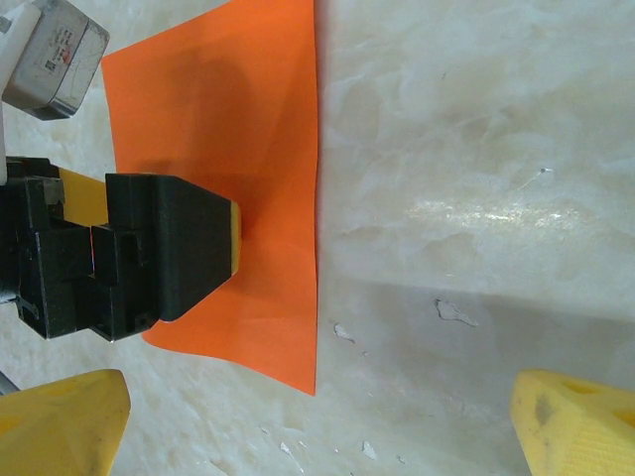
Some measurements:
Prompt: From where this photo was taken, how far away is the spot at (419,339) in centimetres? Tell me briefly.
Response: Relative to the camera, the spot at (419,339) sits at a depth of 15.7 centimeters.

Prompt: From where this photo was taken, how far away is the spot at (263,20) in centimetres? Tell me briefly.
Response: Relative to the camera, the spot at (263,20) sits at a depth of 19.3 centimeters.

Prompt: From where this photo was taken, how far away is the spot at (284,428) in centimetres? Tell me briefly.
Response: Relative to the camera, the spot at (284,428) sits at a depth of 20.7 centimeters.

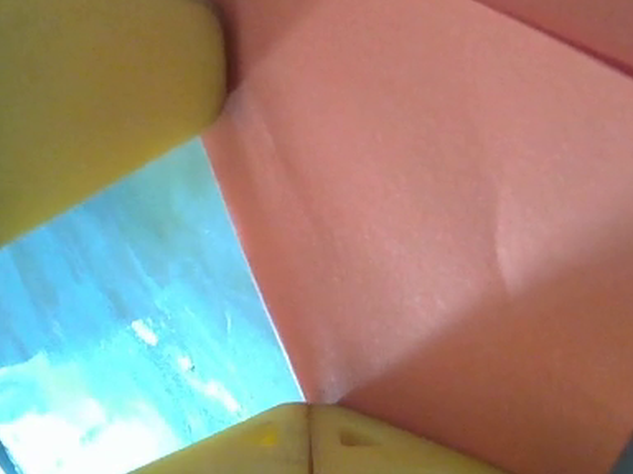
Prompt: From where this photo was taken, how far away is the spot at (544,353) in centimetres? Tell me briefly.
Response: Relative to the camera, the spot at (544,353) sits at a depth of 6.5 centimeters.

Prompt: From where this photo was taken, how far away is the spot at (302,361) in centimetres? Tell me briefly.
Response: Relative to the camera, the spot at (302,361) sits at a depth of 9.3 centimeters.

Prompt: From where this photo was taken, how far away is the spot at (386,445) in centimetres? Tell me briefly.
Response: Relative to the camera, the spot at (386,445) sits at a depth of 7.9 centimeters.

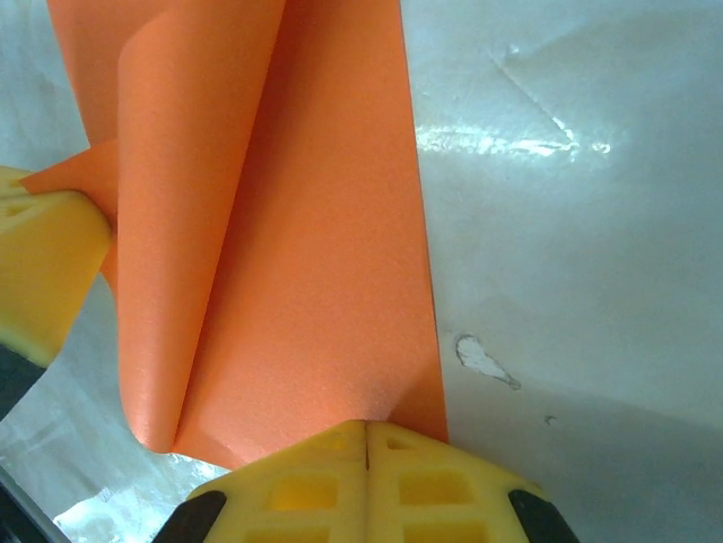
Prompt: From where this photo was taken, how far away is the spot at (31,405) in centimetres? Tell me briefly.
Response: Relative to the camera, the spot at (31,405) sits at a depth of 23.0 centimeters.

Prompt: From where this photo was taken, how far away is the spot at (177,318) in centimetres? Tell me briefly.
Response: Relative to the camera, the spot at (177,318) sits at a depth of 9.8 centimeters.

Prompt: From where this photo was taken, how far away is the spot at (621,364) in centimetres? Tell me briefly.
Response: Relative to the camera, the spot at (621,364) sits at a depth of 6.2 centimeters.

